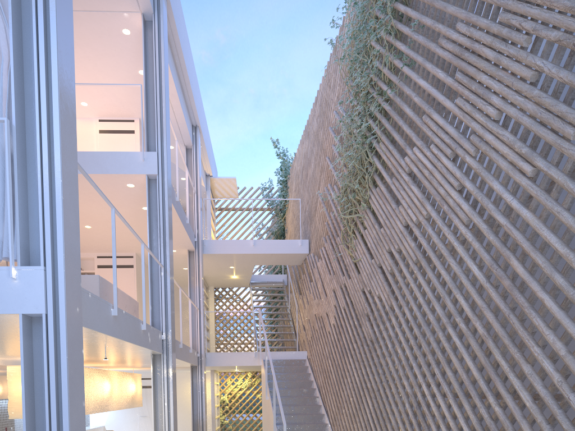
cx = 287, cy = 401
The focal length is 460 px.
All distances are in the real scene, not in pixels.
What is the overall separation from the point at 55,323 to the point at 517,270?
5.55 feet

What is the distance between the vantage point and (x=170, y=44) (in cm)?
403

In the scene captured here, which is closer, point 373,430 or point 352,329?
point 373,430

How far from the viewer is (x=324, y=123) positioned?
15.5 feet

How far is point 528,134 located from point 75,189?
172cm

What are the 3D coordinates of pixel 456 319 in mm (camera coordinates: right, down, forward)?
(788, -382, 2150)

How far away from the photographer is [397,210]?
280 centimetres

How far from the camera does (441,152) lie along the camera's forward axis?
89.6 inches

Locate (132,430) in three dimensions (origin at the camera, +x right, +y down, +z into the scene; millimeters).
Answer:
(-2414, 461, 7210)

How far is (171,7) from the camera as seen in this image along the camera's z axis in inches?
142

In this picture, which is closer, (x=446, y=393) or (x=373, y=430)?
(x=446, y=393)

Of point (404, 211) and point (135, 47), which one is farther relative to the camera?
point (135, 47)

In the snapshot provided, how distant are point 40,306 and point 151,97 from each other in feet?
8.91

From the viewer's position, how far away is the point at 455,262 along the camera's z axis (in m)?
2.17

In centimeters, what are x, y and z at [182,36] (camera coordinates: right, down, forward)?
(-93, -324, 410)

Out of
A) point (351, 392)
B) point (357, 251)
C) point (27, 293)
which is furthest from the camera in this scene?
point (351, 392)

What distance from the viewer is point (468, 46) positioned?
6.59 ft

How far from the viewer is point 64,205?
1.63 meters

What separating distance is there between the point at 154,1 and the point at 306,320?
3.17m

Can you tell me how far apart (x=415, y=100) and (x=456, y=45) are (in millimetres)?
424

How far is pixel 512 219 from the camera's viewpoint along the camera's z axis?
184 centimetres

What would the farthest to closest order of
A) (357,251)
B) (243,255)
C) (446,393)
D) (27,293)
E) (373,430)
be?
(243,255) → (357,251) → (373,430) → (446,393) → (27,293)

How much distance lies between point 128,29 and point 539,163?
352 centimetres
